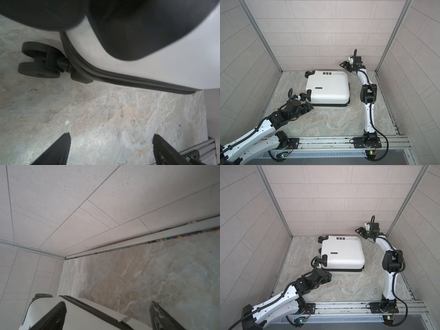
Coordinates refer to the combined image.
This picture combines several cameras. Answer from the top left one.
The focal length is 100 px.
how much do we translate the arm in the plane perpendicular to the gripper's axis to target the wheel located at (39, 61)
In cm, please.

10.7 centimetres left, 4.0 centimetres up

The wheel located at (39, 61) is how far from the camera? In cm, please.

about 15.6 centimetres

